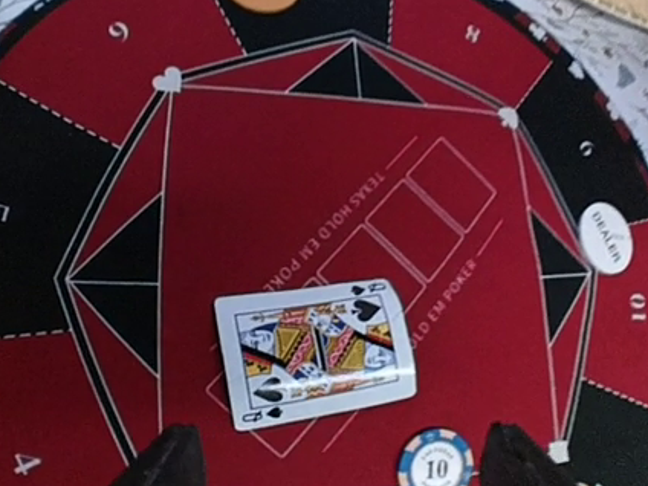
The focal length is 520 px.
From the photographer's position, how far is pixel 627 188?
0.321 metres

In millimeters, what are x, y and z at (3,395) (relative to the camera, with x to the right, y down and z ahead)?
(-138, 69, 191)

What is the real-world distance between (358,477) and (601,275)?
0.628ft

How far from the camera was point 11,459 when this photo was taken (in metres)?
0.185

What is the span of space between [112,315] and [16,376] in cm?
5.3

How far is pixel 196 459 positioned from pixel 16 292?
15.0 cm

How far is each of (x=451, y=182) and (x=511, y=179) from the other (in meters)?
0.042

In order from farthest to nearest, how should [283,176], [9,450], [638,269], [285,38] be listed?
[638,269]
[285,38]
[283,176]
[9,450]

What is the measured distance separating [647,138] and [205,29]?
13.08 inches

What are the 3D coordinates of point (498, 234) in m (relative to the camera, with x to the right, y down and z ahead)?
(0.097, -0.004, 0.279)

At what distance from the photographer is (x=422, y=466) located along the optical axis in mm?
231

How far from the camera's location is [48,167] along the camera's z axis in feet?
0.729

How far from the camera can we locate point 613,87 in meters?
0.351

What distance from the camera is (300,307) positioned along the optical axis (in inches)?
9.23

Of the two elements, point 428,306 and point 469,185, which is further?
point 469,185

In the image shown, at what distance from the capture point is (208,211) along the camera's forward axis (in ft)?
0.784

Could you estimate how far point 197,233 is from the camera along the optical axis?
0.235 m

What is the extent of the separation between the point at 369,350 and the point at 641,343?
19.2cm

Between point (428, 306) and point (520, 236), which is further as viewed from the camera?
point (520, 236)

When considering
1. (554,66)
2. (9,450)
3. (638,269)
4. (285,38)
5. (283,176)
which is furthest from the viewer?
(554,66)

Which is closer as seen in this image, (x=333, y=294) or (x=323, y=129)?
(x=333, y=294)

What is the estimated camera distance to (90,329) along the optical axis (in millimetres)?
210

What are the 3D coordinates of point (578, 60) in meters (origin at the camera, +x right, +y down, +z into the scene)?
(0.193, -0.135, 0.344)
